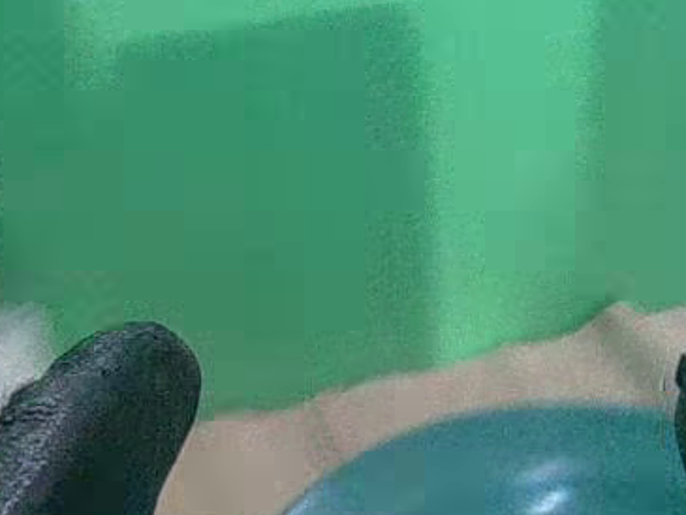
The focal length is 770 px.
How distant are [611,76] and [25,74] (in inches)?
9.97

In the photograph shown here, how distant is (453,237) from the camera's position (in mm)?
367

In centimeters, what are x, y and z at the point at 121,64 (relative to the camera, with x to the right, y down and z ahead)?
(-8.5, -7.4, 30.2)

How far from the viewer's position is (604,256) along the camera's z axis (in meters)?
0.395

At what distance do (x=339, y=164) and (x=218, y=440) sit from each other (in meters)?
0.139

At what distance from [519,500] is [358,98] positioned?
6.97 inches

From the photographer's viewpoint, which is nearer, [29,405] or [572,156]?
[29,405]

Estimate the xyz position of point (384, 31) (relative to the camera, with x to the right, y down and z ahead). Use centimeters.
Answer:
(1.7, -9.4, 32.3)

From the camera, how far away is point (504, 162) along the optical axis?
1.183 ft

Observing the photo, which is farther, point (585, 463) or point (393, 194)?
point (393, 194)

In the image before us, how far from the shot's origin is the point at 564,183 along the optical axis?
372 millimetres

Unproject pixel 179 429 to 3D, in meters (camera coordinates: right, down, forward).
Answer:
(-0.020, 0.021, 0.095)

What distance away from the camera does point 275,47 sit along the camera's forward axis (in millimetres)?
314

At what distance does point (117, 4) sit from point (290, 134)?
83 mm

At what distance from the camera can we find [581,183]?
1.230 ft

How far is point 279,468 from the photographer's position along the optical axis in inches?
13.16

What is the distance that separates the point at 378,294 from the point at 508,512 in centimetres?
12.6

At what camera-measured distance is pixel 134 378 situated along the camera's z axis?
8.5 centimetres

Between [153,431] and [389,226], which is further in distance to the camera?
[389,226]

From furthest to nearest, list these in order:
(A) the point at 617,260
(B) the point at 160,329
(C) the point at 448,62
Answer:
(A) the point at 617,260 > (C) the point at 448,62 > (B) the point at 160,329

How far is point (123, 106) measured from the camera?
30.8 centimetres

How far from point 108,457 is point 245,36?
25.9 cm

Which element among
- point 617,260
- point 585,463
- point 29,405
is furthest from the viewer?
point 617,260
